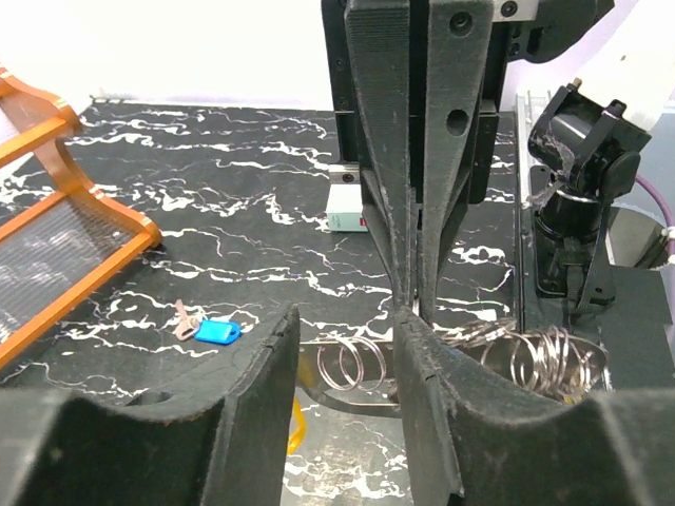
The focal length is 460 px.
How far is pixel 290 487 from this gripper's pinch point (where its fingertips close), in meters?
0.245

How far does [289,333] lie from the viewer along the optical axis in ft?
0.397

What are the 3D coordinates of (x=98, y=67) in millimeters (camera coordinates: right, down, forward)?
(-426, -330, 823)

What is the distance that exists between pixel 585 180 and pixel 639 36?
116mm

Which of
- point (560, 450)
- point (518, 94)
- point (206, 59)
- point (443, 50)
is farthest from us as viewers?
point (206, 59)

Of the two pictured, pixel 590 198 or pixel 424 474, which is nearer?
pixel 424 474

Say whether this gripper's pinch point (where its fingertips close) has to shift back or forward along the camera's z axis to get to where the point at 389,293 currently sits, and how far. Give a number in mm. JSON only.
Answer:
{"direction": "forward", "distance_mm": 302}

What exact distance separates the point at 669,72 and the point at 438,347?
373 millimetres

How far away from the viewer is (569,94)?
1.253 ft

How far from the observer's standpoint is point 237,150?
658 millimetres

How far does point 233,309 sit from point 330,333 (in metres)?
0.104

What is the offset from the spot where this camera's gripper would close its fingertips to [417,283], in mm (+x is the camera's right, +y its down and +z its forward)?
(28, -8, 24)

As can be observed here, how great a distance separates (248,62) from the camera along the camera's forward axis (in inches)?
28.79

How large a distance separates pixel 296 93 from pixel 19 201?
0.429 metres

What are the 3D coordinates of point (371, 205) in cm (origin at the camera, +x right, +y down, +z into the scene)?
(1.6, -2.2, 21.4)

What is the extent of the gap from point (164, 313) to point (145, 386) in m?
0.080

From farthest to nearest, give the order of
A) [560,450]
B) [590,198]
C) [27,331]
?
[27,331]
[590,198]
[560,450]

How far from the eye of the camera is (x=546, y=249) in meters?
0.452

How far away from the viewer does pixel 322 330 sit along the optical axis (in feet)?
1.409

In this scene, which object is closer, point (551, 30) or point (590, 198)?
point (551, 30)

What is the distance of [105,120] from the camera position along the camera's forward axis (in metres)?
0.759

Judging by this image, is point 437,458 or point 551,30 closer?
point 437,458

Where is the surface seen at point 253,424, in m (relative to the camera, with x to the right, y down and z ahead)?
(-0.014, 0.030, 0.079)

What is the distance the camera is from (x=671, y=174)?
0.528m

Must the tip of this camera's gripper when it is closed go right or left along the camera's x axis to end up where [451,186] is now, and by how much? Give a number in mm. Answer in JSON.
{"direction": "right", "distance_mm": 40}

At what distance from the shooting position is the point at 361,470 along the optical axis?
33.8 centimetres

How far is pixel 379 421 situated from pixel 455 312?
12.8cm
